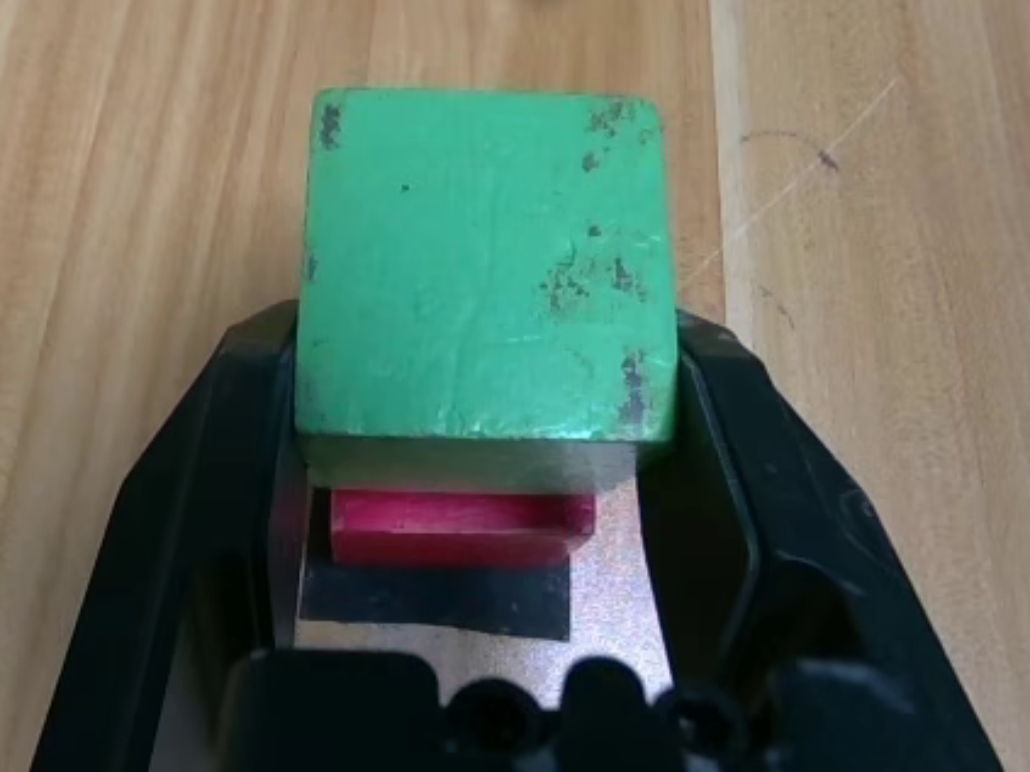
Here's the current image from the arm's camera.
Please tell me the depth of the green block located at (490, 308) as seen from the camera. Roughly 0.099 meters
How much jaw opening does the green block located at (490, 308) require? Roughly 0.038 meters
I want to know how far the red block located at (410, 529) is from the green block located at (490, 308). Roughly 0.054 meters
